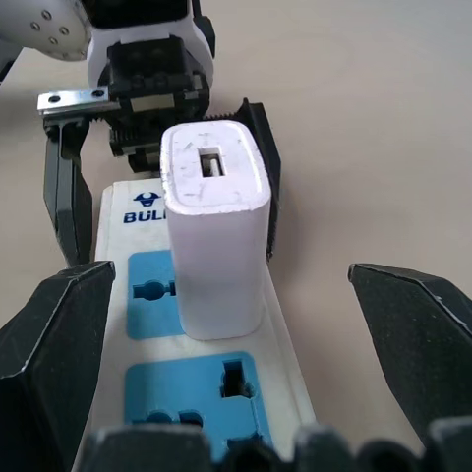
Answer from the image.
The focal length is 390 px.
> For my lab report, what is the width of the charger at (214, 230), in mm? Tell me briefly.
About 23 millimeters.
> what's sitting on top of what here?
The white USB charger is on the power strip with blue socket panels.
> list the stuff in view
A white USB charger, a white power strip with blue socket panels, a black and white robot gripper, and dark gripper fingers at the photo's edges.
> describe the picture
A black and white robot gripper has its fingers around a white USB charger standing on a white and blue power strip, on a plain beige surface, with dark fingers in the foreground.
